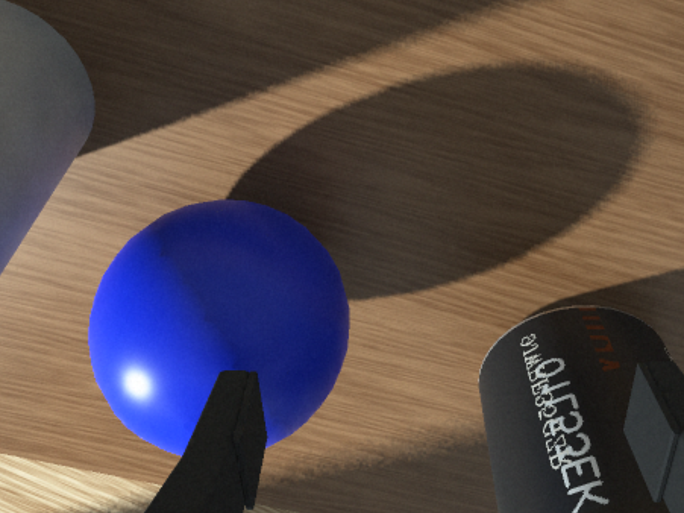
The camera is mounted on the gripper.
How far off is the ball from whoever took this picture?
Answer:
0.141 m
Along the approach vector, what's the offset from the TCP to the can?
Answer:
0.031 m
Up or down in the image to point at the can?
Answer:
Down
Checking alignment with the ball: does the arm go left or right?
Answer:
Left
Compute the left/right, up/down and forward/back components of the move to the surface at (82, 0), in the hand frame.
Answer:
0.090 m to the left, then 0.058 m up, then 0.081 m forward
